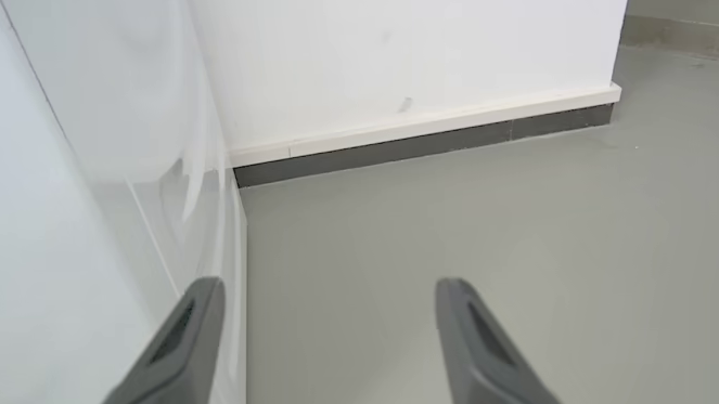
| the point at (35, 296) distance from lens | 0.306m |
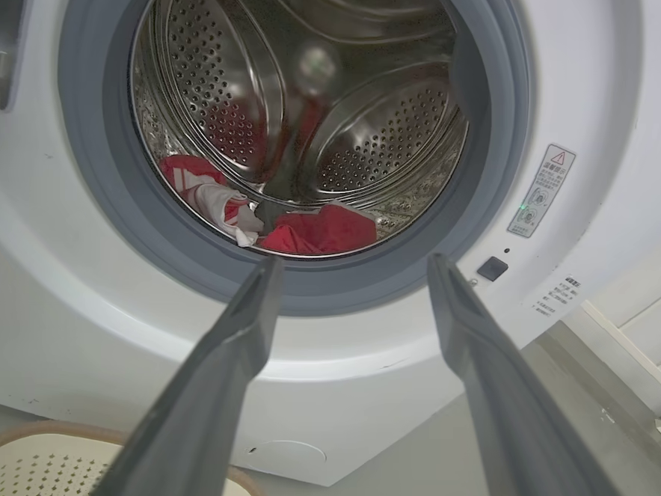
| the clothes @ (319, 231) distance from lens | 0.560m |
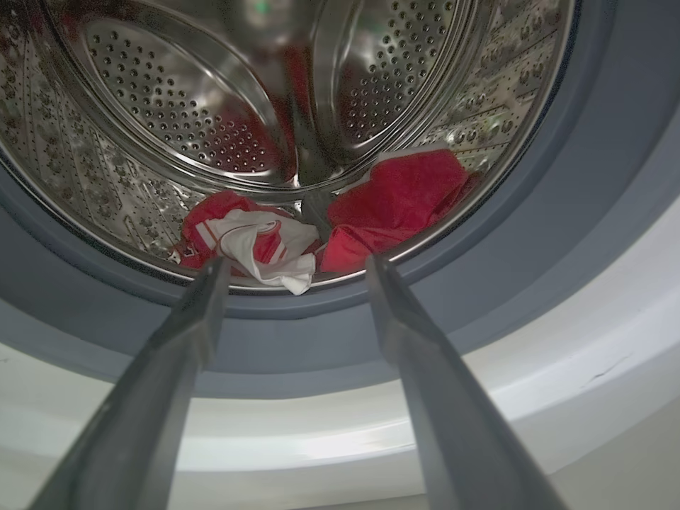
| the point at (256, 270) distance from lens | 0.294m |
